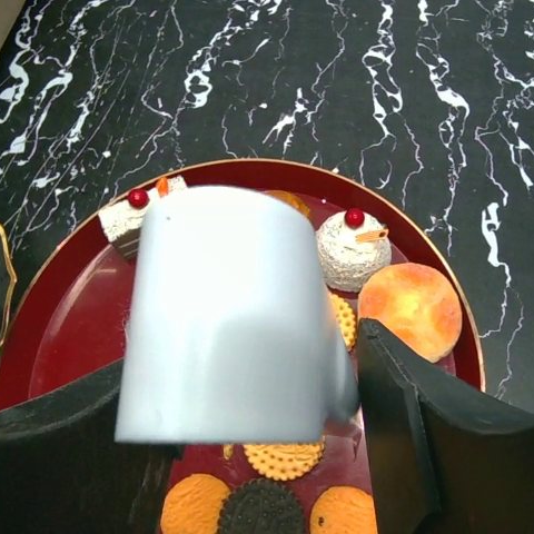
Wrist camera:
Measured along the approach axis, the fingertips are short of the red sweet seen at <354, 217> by 14.5 cm.
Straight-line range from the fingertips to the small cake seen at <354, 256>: 17.4 cm.
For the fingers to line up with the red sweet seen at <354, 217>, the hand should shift 4.4 cm to the right.
